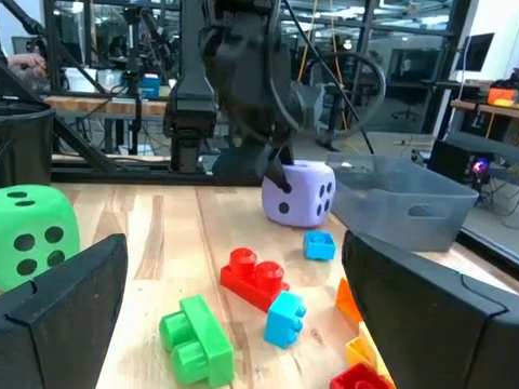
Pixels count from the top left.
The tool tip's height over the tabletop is 167 mm.
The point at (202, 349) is 30 mm above the tabletop.
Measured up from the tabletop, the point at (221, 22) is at 250 mm.
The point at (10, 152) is 91 mm above the tabletop.
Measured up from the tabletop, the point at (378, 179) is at 39 mm.
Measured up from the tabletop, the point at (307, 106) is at 173 mm.
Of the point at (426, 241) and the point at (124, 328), the point at (426, 241) is higher.
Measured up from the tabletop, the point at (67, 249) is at 34 mm.
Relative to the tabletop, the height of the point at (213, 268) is 0 mm.
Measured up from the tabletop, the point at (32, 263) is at 33 mm.
